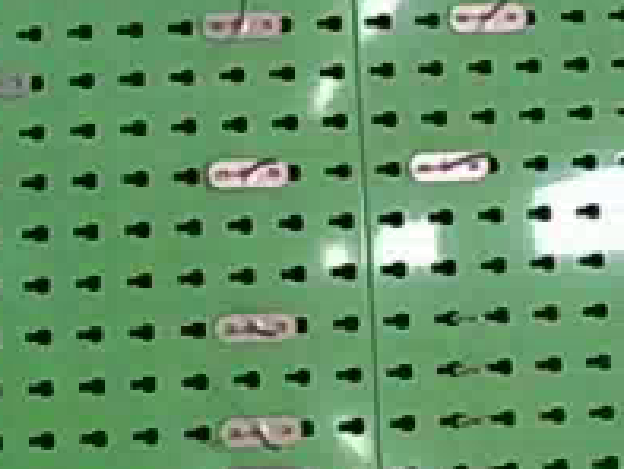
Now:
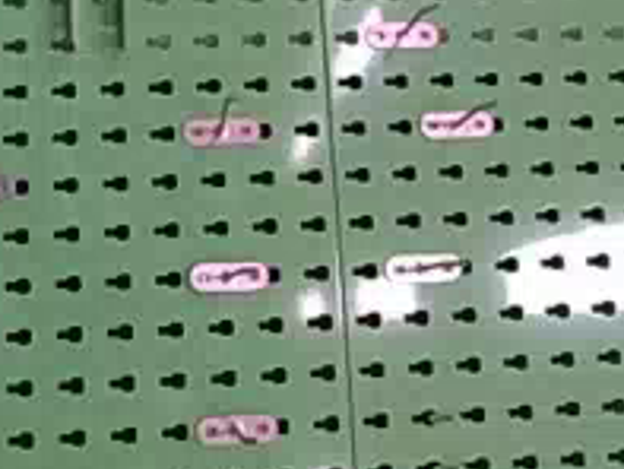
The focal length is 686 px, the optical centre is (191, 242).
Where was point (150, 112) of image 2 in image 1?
[167, 6]
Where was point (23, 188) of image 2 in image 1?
[38, 84]
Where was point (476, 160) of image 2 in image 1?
[507, 54]
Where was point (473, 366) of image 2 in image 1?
[498, 267]
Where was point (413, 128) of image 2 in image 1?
[441, 21]
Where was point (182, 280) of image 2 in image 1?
[199, 177]
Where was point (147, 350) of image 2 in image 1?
[164, 248]
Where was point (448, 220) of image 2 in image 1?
[475, 117]
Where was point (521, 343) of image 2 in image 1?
[548, 246]
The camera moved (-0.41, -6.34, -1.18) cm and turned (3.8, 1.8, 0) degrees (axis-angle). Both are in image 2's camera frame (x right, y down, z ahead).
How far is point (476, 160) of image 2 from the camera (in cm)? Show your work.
Same point in image 1: (507, 54)
Lens distortion: small
With the camera's turn undone = (507, 54) rotated by (-3.8, -1.8, 0) degrees = (477, 104)
Shift in y = 104 - 160 = -56 px
Pixels from centre = 104 - 242 = -138 px
Depth = (focal length * move down - pixels from centre * move ahead) / shift = (686 * (-6.34) - (-138) * (-1.18)) / (-56) = (-4349.24 - 162.84) / (-56) = -4512.08 / (-56) = 80.6 cm
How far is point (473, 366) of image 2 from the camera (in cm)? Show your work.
Same point in image 1: (498, 267)
Lens distortion: small
With the camera's turn undone = (498, 267) rotated by (-3.8, -1.8, 0) degrees = (474, 312)
Shift in y = 312 - 366 = -54 px
Pixels from centre = 312 - 242 = 70 px
Depth = (focal length * move down - pixels from centre * move ahead) / shift = (686 * (-6.34) - 70 * (-1.18)) / (-54) = (-4349.24 - (-82.6)) / (-54) = -4266.64 / (-54) = 79.0 cm
